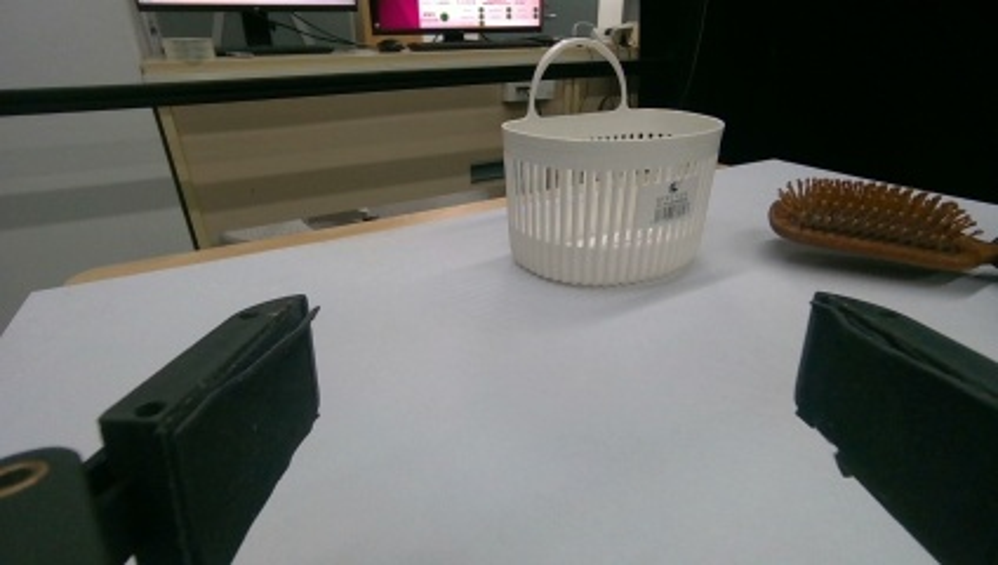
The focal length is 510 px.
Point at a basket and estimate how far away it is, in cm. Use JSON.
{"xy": [608, 170], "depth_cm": 31.1}
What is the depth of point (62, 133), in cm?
110.9
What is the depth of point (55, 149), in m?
1.113
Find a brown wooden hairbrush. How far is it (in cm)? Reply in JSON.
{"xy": [888, 222], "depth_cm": 35.8}
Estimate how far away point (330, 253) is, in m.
0.423
